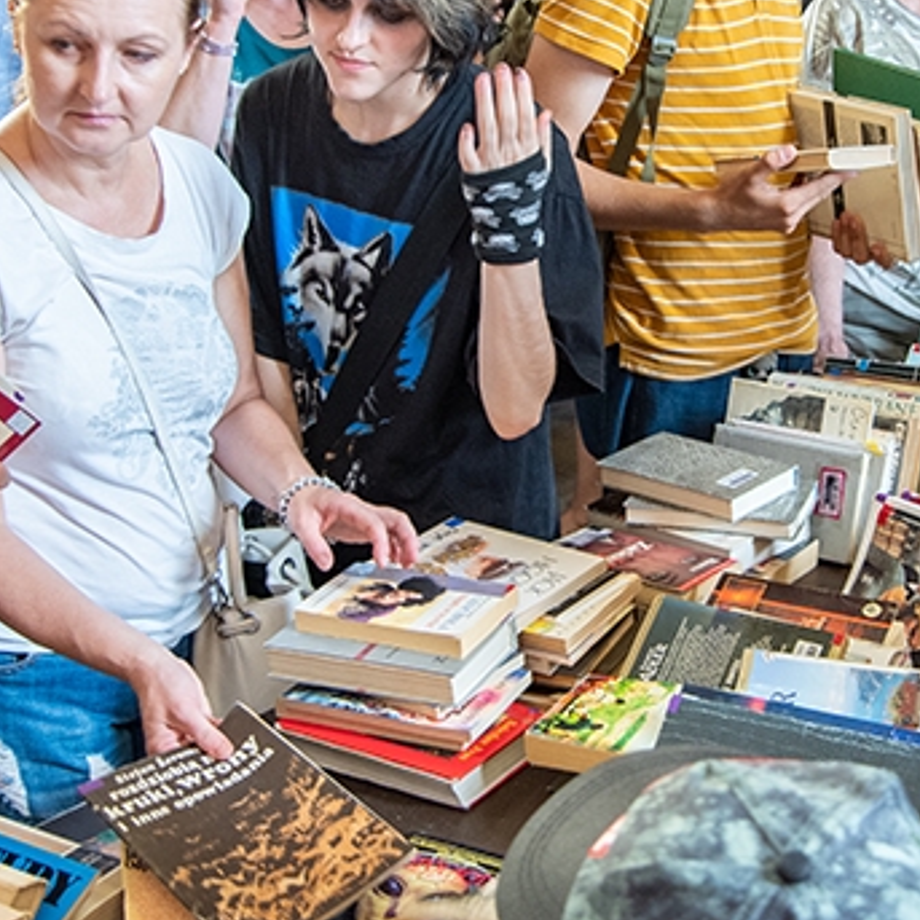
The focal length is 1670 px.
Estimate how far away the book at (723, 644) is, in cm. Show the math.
Opposite edges: (646, 616), (833, 654)
Physical size ≈ 21.2 cm
Apparent size = √((833 − 646)² + (654 − 616)²) = 191 px
Distance from the camera = focal length × physical size ÷ apparent size = 1670 × 21.2 ÷ 191 = 185.4 cm
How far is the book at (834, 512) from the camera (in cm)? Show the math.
Opposite edges: (716, 443), (878, 473)
Physical size ≈ 22.7 cm
Apparent size = √((878 − 716)² + (473 − 443)²) = 165 px
Distance from the camera = focal length × physical size ÷ apparent size = 1670 × 22.7 ÷ 165 = 229.8 cm
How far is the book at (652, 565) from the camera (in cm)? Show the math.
Opposite edges: (562, 537), (719, 582)
Physical size ≈ 20.2 cm
Apparent size = √((719 − 562)² + (582 − 537)²) = 163 px
Distance from the camera = focal length × physical size ÷ apparent size = 1670 × 20.2 ÷ 163 = 207.0 cm
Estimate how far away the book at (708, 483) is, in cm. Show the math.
Opposite edges: (612, 454), (777, 498)
Physical size ≈ 22.7 cm
Apparent size = √((777 − 612)² + (498 − 454)²) = 171 px
Distance from the camera = focal length × physical size ÷ apparent size = 1670 × 22.7 ÷ 171 = 221.7 cm
